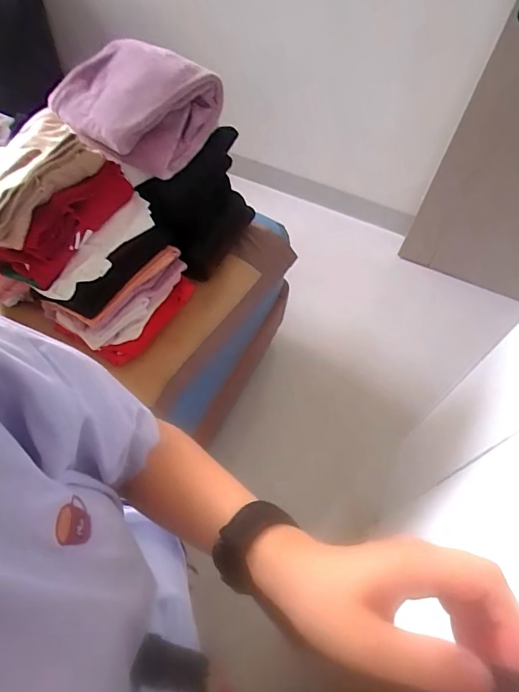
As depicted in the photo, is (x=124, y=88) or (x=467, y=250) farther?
(x=467, y=250)

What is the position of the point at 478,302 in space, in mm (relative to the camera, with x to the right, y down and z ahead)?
(824, -165, 1636)

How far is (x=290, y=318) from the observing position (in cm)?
183.5

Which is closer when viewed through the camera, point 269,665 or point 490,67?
point 269,665

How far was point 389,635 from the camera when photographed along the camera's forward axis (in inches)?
7.90

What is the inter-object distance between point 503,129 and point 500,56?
24.4cm

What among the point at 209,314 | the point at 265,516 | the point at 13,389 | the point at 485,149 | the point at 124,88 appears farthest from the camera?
the point at 485,149

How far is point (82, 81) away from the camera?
2.492 ft

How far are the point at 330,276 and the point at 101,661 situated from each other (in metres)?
1.75

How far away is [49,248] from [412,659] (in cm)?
68.1

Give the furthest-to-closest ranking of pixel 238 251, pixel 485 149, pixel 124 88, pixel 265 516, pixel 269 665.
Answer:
1. pixel 485 149
2. pixel 238 251
3. pixel 124 88
4. pixel 269 665
5. pixel 265 516

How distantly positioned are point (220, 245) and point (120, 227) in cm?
34.3

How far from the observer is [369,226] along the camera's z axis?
1878 mm

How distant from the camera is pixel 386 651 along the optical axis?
198 mm

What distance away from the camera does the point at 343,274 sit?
1.86 meters

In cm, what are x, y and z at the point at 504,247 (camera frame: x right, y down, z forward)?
(91.5, -36.5, 162.0)

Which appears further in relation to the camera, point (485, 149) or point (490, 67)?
point (485, 149)

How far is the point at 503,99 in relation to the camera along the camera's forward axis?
4.212 ft

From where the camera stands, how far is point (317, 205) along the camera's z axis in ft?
6.18

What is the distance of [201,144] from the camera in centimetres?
79.9

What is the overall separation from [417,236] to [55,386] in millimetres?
1749

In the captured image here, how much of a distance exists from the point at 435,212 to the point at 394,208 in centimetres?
15.9

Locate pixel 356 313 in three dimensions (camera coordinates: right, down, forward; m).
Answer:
(0.405, -0.137, 1.817)
